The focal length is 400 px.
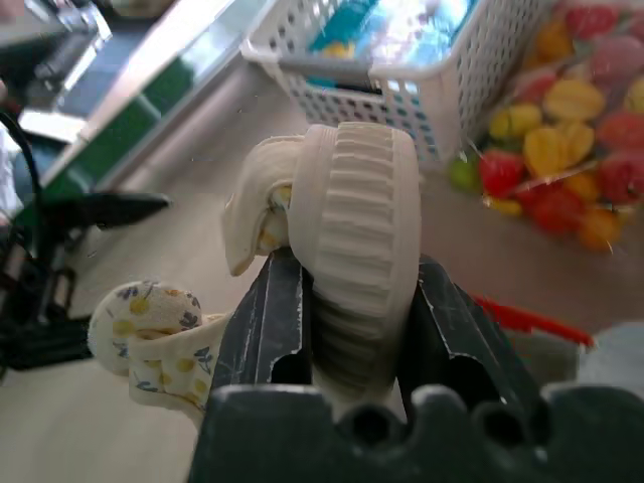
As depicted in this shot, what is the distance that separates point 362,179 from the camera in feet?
0.237

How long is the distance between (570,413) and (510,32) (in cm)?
30.4

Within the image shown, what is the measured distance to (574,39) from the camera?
27.0 centimetres

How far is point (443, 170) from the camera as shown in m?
0.317

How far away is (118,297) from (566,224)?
25.4 cm

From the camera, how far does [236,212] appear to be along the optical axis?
9.1cm

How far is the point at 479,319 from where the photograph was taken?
0.209 feet

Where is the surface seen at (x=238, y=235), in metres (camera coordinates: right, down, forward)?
(-0.018, -0.001, 0.093)

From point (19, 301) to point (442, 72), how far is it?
25.7 cm

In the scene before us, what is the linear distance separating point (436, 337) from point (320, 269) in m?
0.022

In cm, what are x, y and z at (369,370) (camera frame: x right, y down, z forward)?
(1.0, 2.4, 7.4)

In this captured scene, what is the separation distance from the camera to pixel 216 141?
1.390 ft

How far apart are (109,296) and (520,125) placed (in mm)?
256

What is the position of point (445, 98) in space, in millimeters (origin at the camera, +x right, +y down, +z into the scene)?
(81, -91, 251)

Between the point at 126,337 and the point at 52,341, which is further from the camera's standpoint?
the point at 52,341

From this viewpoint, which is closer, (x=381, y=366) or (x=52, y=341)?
(x=381, y=366)

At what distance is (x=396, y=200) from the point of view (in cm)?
7.0

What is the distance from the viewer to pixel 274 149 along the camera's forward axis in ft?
0.281

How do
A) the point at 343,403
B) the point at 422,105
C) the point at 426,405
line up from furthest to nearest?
the point at 422,105, the point at 343,403, the point at 426,405

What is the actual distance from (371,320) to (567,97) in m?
0.256

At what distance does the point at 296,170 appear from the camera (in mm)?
76

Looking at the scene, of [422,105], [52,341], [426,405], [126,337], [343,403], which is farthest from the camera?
[422,105]

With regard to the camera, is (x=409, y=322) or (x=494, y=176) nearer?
(x=409, y=322)
